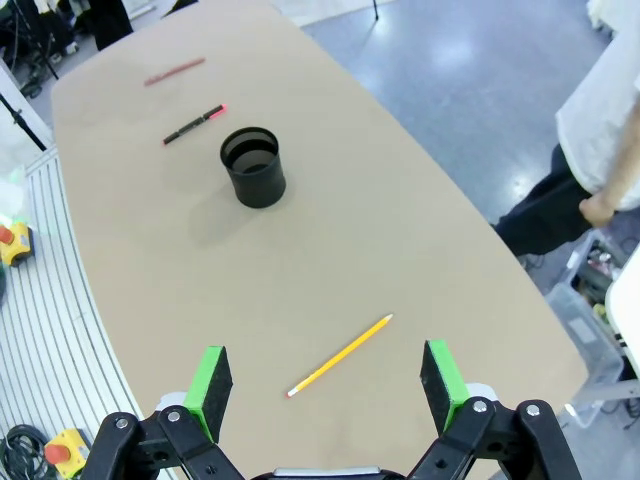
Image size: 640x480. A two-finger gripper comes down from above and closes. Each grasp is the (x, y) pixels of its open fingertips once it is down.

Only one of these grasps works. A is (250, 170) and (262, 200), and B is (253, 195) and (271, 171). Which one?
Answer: A

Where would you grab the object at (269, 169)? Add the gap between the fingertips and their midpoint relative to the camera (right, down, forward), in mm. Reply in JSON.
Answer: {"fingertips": [[228, 189], [288, 170]], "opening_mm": 89, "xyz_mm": [-87, -97, 499]}

